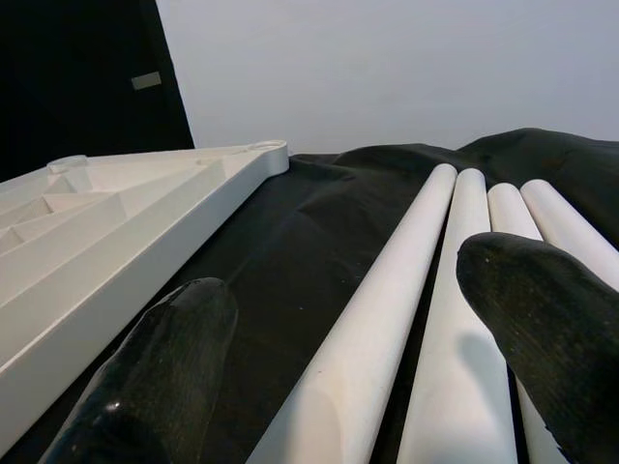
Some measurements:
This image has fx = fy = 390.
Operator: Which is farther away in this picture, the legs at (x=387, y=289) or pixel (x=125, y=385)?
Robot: the legs at (x=387, y=289)
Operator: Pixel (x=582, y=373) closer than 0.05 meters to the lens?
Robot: no
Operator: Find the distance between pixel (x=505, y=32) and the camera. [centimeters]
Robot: 48.0 centimeters
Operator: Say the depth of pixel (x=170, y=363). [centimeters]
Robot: 6.7 centimeters
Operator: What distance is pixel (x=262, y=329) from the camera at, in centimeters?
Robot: 20.2 centimeters
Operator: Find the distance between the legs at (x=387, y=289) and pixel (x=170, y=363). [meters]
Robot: 0.120 meters
